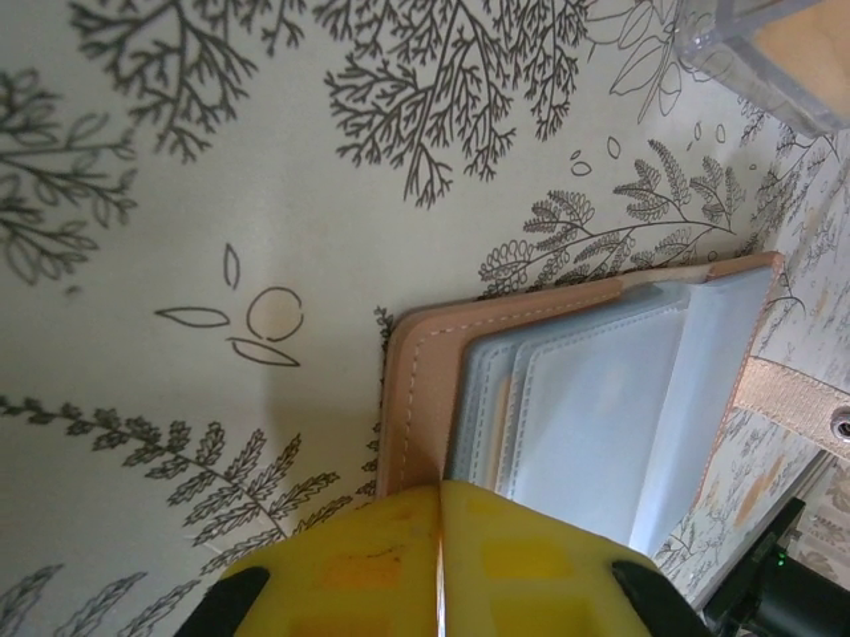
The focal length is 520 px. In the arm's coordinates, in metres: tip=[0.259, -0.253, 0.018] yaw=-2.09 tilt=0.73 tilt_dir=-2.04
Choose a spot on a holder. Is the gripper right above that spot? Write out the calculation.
Holder: at (596, 398)
Where the gripper would land: (423, 496)
Offset right in the picture ≈ 0.037 m
Offset up in the picture ≈ 0.010 m
Picture right, in the arm's axes = (cos(yaw), sin(yaw)) = (cos(-2.09), sin(-2.09)) = (-0.496, -0.868)
Picture up, in the arm's axes = (-sin(yaw), cos(yaw)) = (0.868, -0.496)
Move = offset right × picture right + offset up × picture up = 0.037 × (-0.496, -0.868) + 0.010 × (0.868, -0.496) = (-0.010, -0.037) m
New position = tip + move = (0.259, -0.253) + (-0.010, -0.037) = (0.249, -0.290) m
Length of the move = √((-0.010)² + (-0.037)²) = 0.038 m
Lined up (within 0.02 m)? 0.038 ≥ 0.02, so no
